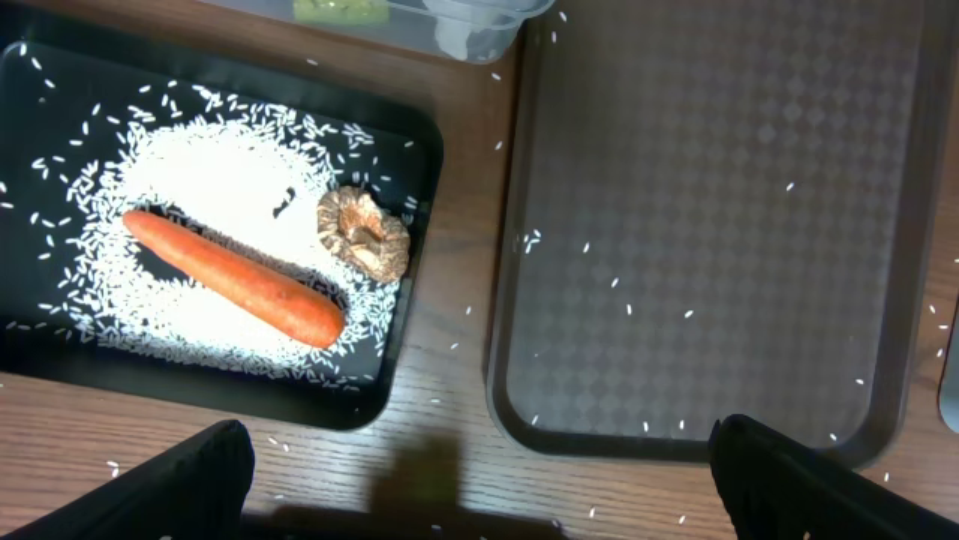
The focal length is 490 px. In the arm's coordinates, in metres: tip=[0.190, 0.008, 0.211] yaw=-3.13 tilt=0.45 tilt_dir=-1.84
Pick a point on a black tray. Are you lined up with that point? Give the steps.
Black tray: at (101, 60)
Spot straight below the gripper: (437, 313)
Offset right in the image ≈ -0.197 m
Offset up in the image ≈ 0.148 m
Image right, in the arm's axes = (cos(yaw), sin(yaw)) = (cos(-3.13), sin(-3.13)) = (-1.000, -0.012)
Image up, in the arm's axes = (-sin(yaw), cos(yaw)) = (0.012, -1.000)
Move = offset right × image right + offset up × image up = -0.197 × (-1.000, -0.012) + 0.148 × (0.012, -1.000) = (0.199, -0.146) m
Target = tip + move = (0.190, 0.008) + (0.199, -0.146) = (0.389, -0.138) m
Length of the move = √(0.199² + (-0.146)²) = 0.247 m
Lined up (within 0.02 m)? 0.247 ≥ 0.02, so no
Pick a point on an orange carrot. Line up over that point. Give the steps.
Orange carrot: at (271, 294)
Spot straight below the gripper: (437, 313)
Offset right in the image ≈ -0.095 m
Offset up in the image ≈ 0.014 m
Image right, in the arm's axes = (cos(yaw), sin(yaw)) = (cos(-3.13), sin(-3.13)) = (-1.000, -0.012)
Image up, in the arm's axes = (-sin(yaw), cos(yaw)) = (0.012, -1.000)
Move = offset right × image right + offset up × image up = -0.095 × (-1.000, -0.012) + 0.014 × (0.012, -1.000) = (0.095, -0.013) m
Target = tip + move = (0.190, 0.008) + (0.095, -0.013) = (0.285, -0.005) m
Length of the move = √(0.095² + (-0.013)²) = 0.096 m
Already lined up (within 0.02 m)? 0.096 ≥ 0.02, so no
